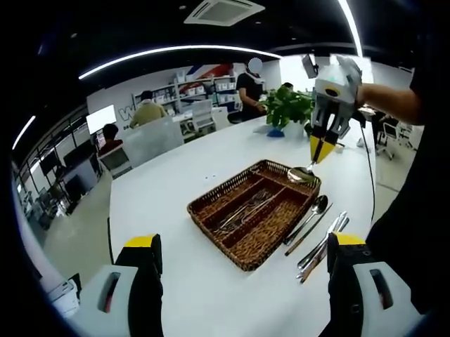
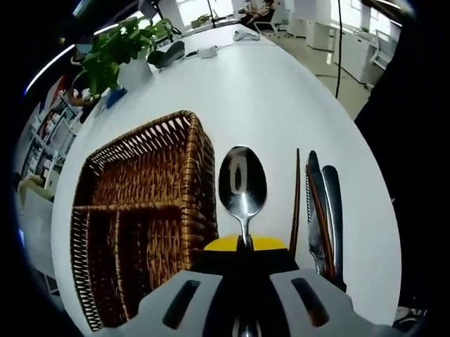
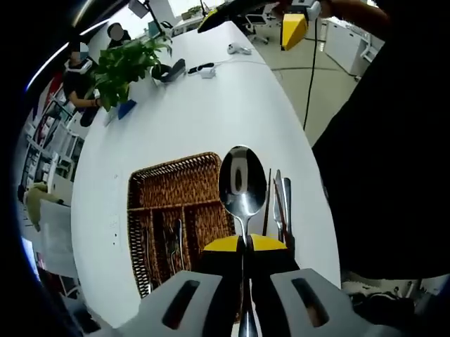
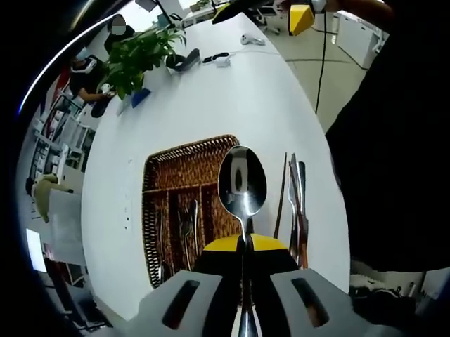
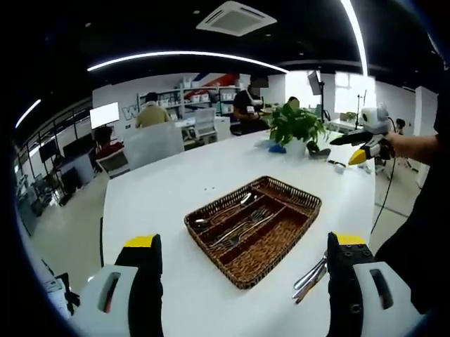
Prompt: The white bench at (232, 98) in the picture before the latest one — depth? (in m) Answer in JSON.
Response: {"value_m": 0.394}

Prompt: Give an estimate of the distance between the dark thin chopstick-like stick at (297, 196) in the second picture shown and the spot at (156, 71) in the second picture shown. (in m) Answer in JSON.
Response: {"value_m": 0.659}

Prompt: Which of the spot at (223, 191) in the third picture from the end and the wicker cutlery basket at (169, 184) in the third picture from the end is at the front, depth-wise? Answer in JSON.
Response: {"value": "spot at (223, 191) in the third picture from the end"}

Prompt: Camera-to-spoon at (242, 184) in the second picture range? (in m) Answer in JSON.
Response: {"value_m": 0.135}

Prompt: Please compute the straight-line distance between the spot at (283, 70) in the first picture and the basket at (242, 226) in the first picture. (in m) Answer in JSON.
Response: {"value_m": 6.302}

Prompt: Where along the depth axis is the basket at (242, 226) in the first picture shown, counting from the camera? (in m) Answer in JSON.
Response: {"value_m": 0.339}

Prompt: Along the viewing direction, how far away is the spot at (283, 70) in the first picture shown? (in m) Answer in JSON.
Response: {"value_m": 4.716}

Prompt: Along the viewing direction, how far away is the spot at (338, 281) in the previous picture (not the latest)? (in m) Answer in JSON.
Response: {"value_m": 0.200}

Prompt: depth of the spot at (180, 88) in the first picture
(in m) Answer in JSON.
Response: {"value_m": 4.254}

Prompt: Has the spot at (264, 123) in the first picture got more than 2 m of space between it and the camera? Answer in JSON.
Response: {"value": false}

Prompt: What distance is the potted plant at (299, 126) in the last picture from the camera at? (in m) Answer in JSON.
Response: {"value_m": 0.728}

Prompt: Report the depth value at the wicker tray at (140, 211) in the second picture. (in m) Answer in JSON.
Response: {"value_m": 0.110}

